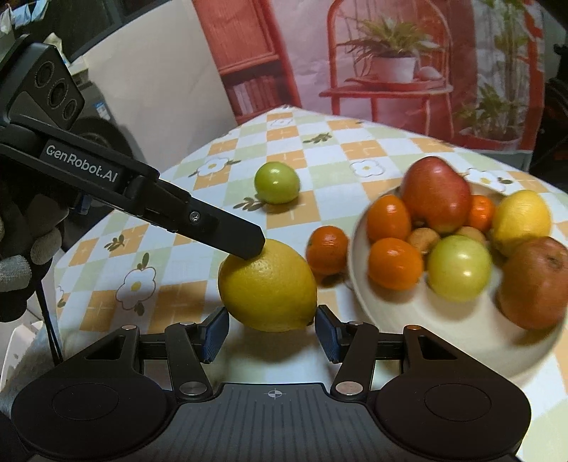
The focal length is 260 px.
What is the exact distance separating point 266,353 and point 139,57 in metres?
1.24

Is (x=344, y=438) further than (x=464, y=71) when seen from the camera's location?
No

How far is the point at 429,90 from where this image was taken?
62.0 centimetres

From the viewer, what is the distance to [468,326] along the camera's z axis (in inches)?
5.51

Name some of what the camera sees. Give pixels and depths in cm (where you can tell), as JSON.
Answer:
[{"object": "red printed backdrop", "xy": [391, 53], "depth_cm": 56.0}, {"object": "green apple", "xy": [277, 182], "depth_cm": 26.2}, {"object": "white bowl", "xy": [426, 320]}]

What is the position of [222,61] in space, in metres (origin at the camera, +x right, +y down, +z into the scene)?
(-0.144, -0.539, 0.617)

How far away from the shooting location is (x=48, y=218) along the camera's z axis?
0.10 meters

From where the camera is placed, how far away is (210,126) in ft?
3.52

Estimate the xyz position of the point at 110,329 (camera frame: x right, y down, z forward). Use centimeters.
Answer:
(-16.4, 8.2, 22.4)

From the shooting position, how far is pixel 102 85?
878mm

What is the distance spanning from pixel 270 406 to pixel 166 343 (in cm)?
4.4

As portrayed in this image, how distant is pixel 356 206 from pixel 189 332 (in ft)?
0.70

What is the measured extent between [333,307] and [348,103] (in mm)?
735

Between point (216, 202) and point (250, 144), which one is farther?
point (250, 144)

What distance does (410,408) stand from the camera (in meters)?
0.04

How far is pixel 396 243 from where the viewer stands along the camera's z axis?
168mm

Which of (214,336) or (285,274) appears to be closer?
(214,336)

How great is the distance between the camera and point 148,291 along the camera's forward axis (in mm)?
247
